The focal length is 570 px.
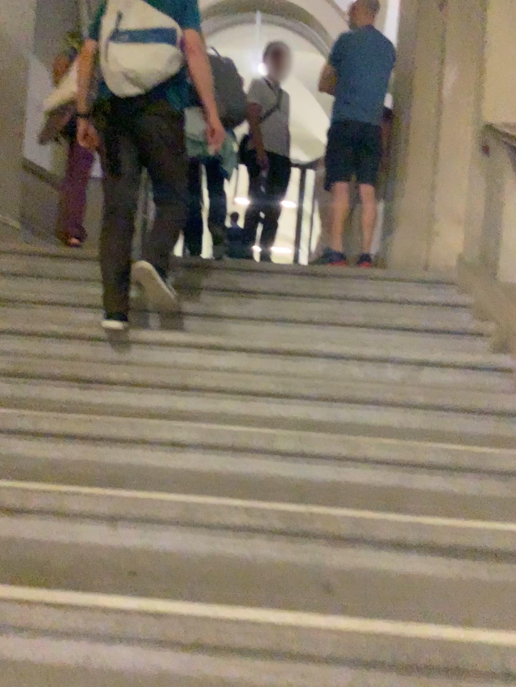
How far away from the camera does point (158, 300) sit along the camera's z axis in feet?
7.90

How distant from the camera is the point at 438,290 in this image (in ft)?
11.2

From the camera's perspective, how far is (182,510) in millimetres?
1695

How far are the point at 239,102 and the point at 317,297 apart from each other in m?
1.43

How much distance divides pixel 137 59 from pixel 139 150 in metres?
0.36

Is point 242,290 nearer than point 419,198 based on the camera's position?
Yes

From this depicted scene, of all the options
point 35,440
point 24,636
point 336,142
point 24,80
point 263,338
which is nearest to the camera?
point 24,636

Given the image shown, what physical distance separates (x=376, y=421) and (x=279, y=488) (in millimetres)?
566

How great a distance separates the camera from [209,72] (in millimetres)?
3611

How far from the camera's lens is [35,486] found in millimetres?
1751

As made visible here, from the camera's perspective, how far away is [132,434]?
2025 mm

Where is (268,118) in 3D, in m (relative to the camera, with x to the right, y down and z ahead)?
(0.09, -1.61, 4.20)

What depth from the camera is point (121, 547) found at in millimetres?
1584

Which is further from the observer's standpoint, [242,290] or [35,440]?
[242,290]

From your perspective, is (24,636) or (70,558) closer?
(24,636)

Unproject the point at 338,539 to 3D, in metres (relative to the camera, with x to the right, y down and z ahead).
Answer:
(0.22, 0.55, 1.54)

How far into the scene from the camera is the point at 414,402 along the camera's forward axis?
2373 millimetres

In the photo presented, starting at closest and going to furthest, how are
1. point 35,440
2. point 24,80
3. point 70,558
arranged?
point 70,558, point 35,440, point 24,80

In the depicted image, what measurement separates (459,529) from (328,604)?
463mm

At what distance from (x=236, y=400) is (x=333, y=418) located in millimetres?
392

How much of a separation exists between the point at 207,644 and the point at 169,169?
187cm

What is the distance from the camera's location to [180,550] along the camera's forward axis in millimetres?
1557

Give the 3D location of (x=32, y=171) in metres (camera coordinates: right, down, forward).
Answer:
(-1.77, -1.30, 4.48)
